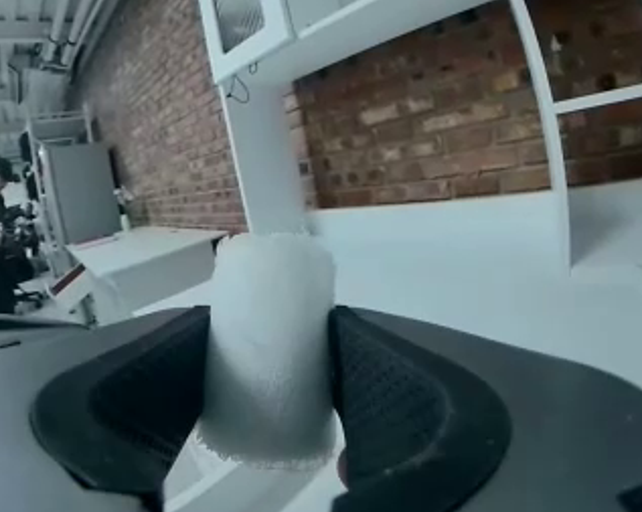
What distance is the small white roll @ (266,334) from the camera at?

9.7 cm

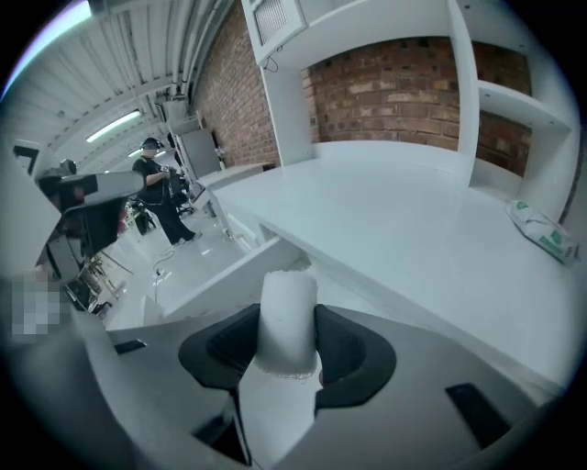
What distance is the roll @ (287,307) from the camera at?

9.6 cm

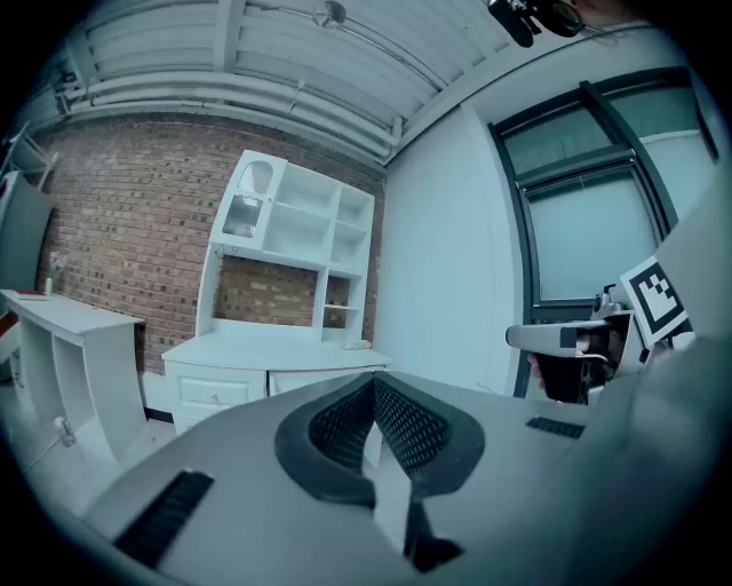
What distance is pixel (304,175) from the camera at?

105.7 cm

